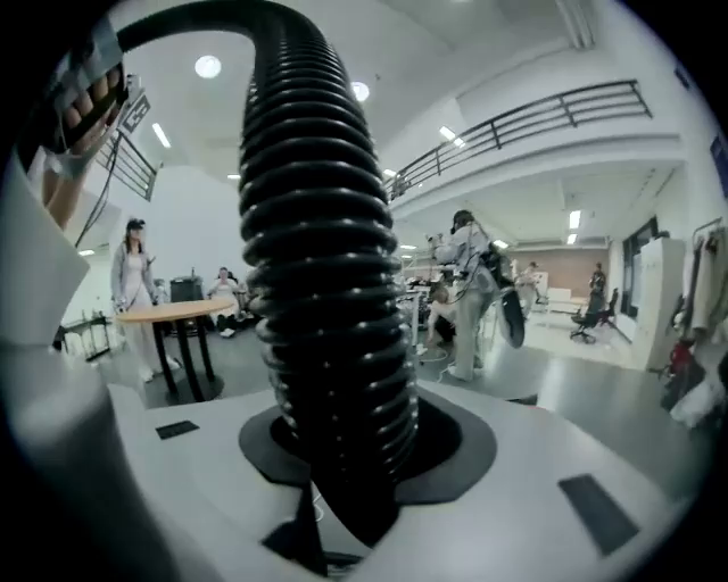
Q1. Work out how far the surface at (437, 338) is from the camera's viewpoint. (Unit: m) A rough figure will do. Tell me briefly.
A1. Close to 2.4 m.

Q2. Relative to the camera, is the surface at (378, 139) farther off than the surface at (234, 326)? (yes/no)
A2. Yes.

Q3. If you measured straight from the surface at (234, 326) to the surface at (437, 338) with a ruler, what would you get in m? A rough figure will do. Tell me briefly.
A3. Somewhere around 3.4 m.

Q4. From this vantage point, how far off is the surface at (488, 163) in m? A rough figure will do. Tell me briefly.
A4. 1.9 m, roughly.

Q5. Any idea how far the surface at (488, 163) is from the surface at (378, 139) in m? A rough figure will do. Tell me briefly.
A5. About 3.6 m apart.

